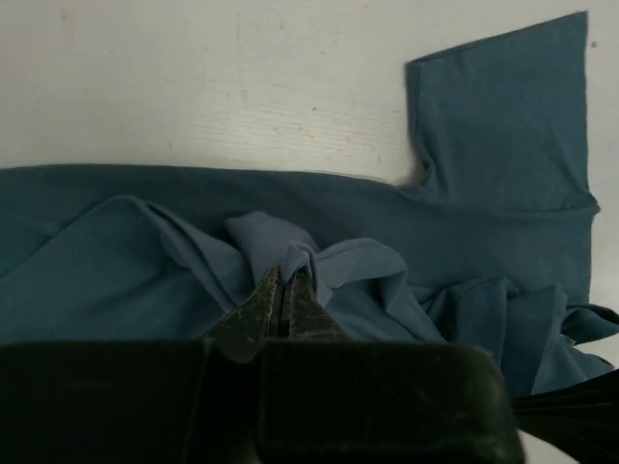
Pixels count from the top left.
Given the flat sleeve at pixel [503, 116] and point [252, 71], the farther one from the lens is the flat sleeve at pixel [503, 116].
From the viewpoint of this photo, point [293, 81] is 28.8 centimeters away.
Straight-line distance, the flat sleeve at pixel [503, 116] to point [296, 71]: 20.0 centimeters.
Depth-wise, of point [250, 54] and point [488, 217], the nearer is point [250, 54].
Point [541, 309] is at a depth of 33.5 centimeters.
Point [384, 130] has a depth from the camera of 31.7 centimeters.
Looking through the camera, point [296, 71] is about 28.7 centimeters away.
